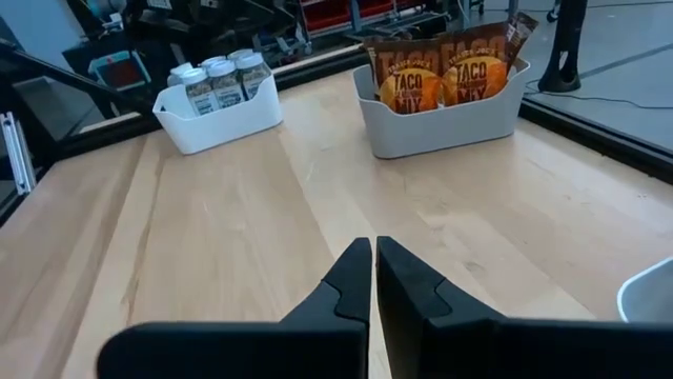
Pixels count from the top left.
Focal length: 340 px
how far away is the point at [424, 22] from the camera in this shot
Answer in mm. ~2408 mm
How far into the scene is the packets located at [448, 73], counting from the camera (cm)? ~39.3 cm
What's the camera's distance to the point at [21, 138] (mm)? ~596 mm
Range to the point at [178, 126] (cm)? ~52.5 cm
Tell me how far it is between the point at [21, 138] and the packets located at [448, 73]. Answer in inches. ~28.3 in
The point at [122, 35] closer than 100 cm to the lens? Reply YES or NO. NO
